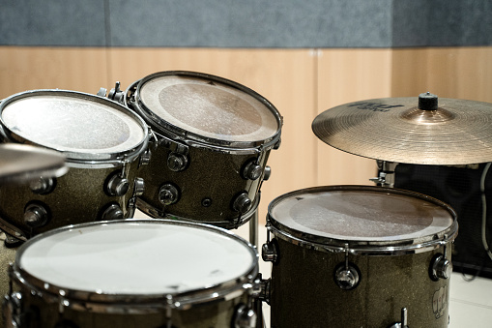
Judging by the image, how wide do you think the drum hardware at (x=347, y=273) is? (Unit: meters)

0.04 metres

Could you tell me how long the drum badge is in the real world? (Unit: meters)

0.06 metres

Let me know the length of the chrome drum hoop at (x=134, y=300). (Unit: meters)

0.35 metres

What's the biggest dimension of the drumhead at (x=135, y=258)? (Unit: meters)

0.37 metres

